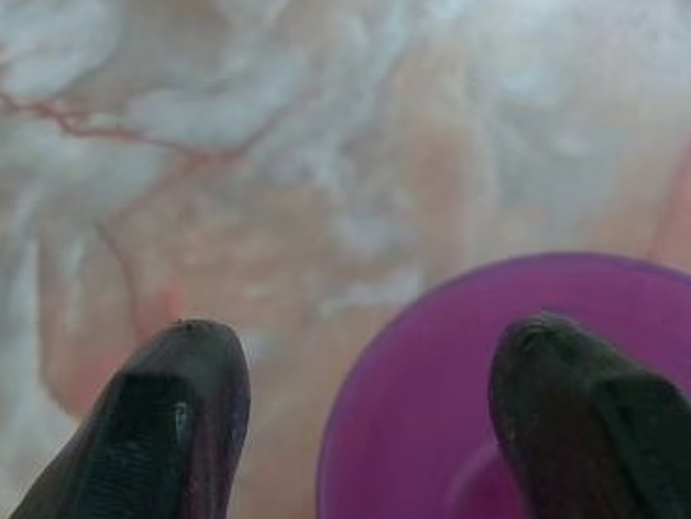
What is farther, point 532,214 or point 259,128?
point 259,128

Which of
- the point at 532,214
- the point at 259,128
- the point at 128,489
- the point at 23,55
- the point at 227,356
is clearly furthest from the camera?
the point at 23,55

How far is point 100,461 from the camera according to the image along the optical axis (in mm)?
63

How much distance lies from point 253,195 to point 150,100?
0.061m

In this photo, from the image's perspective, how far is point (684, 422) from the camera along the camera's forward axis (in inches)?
2.75

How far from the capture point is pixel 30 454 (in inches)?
8.81

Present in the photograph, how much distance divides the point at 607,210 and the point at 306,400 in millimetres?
99

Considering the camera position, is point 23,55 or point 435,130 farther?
point 23,55

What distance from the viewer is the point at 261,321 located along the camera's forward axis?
0.734 ft

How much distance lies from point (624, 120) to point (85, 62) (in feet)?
0.637

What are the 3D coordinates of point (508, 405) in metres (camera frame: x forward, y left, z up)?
(0.098, -0.021, -0.019)

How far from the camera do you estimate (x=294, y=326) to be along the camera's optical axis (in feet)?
0.722

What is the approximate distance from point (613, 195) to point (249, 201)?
0.109 m

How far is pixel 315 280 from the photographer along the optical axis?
0.225 m

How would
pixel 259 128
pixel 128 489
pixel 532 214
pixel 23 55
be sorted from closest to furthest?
pixel 128 489 → pixel 532 214 → pixel 259 128 → pixel 23 55

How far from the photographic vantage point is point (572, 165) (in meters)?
0.221

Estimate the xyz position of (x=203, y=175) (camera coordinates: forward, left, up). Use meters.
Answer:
(0.251, 0.048, 0.028)

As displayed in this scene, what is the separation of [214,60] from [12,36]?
0.098m

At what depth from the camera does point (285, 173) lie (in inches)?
9.57

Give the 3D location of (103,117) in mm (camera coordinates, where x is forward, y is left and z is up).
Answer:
(273, 88, 52)

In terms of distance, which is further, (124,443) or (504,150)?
(504,150)

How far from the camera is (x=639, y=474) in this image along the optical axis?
0.213ft

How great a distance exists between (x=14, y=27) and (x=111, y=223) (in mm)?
115
